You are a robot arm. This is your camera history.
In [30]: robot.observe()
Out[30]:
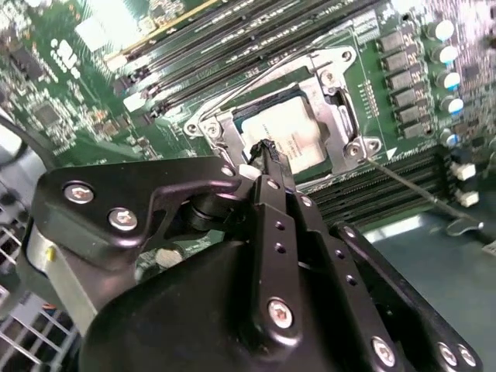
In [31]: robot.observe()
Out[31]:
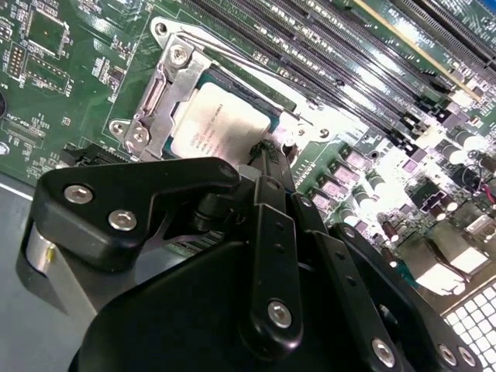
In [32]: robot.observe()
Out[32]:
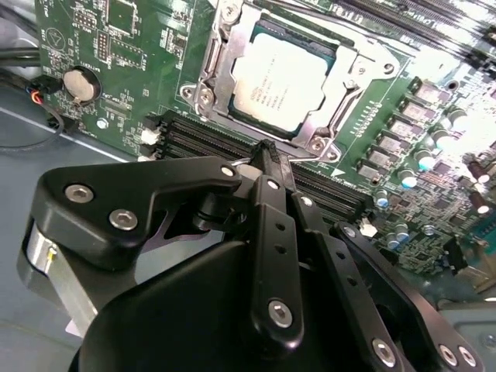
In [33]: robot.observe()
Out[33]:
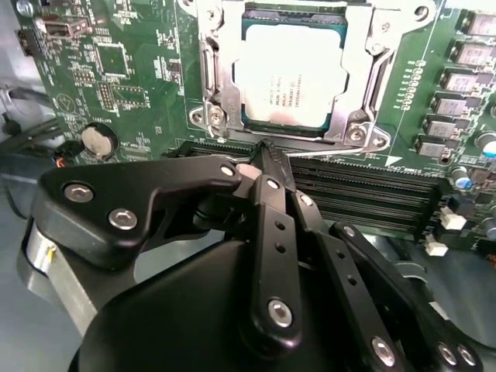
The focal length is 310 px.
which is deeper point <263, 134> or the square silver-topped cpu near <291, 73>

Point <263, 134>

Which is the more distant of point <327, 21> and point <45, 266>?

Point <327, 21>

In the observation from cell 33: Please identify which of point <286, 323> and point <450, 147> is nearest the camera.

Point <286, 323>

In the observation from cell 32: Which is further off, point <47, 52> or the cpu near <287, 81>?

Point <47, 52>

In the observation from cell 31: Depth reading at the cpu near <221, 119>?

Approx. 15.3 cm

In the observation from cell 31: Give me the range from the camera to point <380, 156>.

Approx. 17.1 cm

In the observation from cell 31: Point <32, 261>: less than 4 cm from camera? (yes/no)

No

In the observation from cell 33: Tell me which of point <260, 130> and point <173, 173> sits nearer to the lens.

Point <173, 173>

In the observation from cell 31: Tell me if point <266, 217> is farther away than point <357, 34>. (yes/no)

No

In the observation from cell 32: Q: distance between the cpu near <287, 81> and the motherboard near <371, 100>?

Approx. 4.6 cm

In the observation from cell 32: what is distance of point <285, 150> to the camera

Approx. 19.1 cm

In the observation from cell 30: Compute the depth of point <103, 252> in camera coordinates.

Approx. 6.9 cm

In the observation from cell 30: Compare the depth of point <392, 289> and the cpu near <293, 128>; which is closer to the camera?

Point <392, 289>

